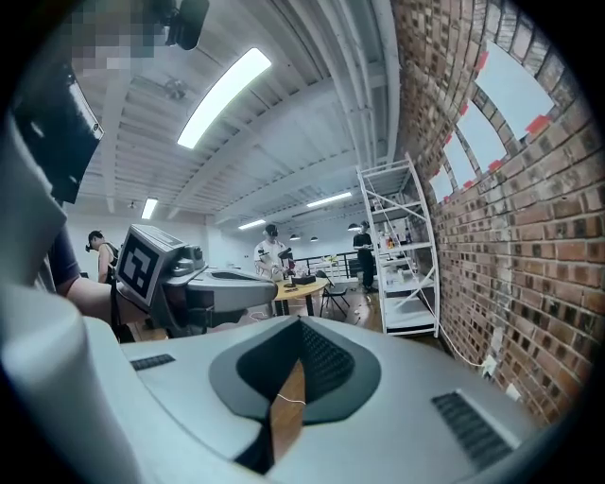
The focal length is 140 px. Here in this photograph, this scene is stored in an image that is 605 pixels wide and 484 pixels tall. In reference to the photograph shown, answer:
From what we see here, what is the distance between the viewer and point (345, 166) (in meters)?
2.471

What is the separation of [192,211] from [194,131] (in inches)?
147.39

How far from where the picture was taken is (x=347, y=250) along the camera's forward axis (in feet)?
12.935

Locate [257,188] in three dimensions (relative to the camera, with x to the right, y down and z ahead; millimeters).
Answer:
(-1105, -1313, 3416)

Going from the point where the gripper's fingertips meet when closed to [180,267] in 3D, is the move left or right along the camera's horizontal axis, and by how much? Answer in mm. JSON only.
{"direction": "left", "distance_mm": 134}

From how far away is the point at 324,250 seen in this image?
13.654ft

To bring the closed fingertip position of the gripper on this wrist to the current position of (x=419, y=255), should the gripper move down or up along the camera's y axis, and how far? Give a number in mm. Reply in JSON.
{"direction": "down", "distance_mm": 154}

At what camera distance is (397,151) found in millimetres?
1520

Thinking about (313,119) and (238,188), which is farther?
(238,188)

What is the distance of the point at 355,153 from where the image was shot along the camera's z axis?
2.342 m

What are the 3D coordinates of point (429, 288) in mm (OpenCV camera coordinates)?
(1463, 553, 1256)

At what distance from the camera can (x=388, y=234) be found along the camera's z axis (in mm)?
1345

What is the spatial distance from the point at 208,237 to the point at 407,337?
5.248 m

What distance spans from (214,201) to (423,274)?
4787mm

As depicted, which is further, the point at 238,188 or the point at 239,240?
the point at 239,240

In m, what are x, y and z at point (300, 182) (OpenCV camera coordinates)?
(-0.024, -1.233, 2.935)

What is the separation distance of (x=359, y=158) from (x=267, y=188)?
217.8cm

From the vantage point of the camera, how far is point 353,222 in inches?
150.70

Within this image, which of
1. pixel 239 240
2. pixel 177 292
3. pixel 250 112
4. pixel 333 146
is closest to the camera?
pixel 177 292

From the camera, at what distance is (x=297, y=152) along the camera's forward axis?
235.7cm

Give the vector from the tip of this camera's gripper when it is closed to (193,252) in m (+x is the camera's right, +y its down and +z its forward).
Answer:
(-0.135, -0.036, 0.056)

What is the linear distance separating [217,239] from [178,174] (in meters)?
2.661

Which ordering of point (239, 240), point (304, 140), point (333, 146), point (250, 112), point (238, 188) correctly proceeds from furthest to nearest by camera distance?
point (239, 240), point (238, 188), point (333, 146), point (304, 140), point (250, 112)

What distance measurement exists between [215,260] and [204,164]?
310.7 cm

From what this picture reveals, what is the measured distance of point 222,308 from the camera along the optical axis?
13.6cm

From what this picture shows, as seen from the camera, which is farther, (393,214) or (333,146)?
(333,146)

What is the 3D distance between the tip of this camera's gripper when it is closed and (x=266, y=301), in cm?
6.4
